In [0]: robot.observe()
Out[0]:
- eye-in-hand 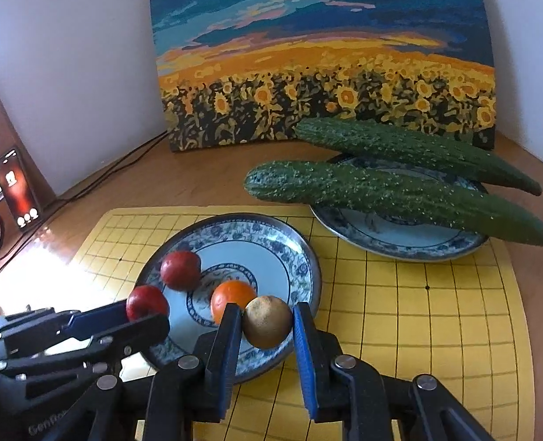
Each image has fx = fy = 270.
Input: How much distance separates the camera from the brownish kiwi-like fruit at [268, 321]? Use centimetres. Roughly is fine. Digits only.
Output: 11
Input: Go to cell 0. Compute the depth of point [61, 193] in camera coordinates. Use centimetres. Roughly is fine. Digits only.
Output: 44
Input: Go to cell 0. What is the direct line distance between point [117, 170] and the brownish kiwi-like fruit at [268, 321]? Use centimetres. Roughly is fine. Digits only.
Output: 45
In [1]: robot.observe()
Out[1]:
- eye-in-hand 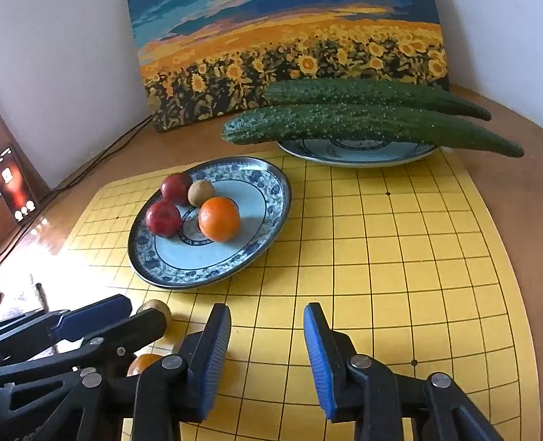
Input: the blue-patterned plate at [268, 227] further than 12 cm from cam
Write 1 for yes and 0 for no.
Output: 1
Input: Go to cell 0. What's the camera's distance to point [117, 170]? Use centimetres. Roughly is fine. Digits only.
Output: 43
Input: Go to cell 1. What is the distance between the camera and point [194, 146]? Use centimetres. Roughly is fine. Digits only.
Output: 36
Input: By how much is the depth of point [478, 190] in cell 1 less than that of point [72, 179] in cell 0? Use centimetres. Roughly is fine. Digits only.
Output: 26
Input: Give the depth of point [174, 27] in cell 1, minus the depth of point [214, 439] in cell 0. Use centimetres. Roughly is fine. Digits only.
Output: 22
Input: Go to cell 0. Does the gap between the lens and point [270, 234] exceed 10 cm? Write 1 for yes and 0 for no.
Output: 1
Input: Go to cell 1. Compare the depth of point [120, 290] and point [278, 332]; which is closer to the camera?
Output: point [278, 332]
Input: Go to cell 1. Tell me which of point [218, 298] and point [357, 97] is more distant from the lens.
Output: point [357, 97]
